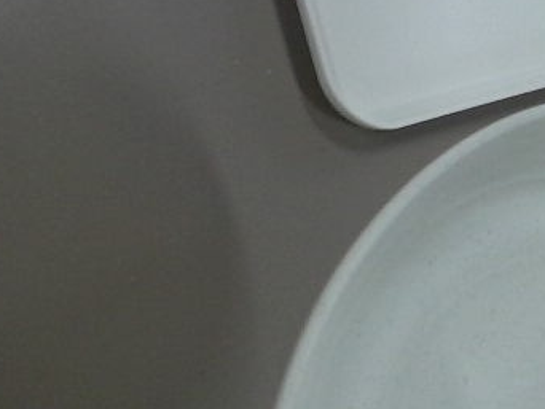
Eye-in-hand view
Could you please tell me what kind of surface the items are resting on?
A plain grey-brown surface
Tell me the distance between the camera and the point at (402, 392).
roughly 7.4 in
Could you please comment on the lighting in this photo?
The lighting is rather dim, with soft shadows.
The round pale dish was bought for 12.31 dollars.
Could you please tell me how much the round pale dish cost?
The round pale dish cost 12.31 dollars.
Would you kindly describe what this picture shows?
The picture shows part of a round, pale dish and the rounded corner of a white, flat-looking item on a plain grey-brown surface.
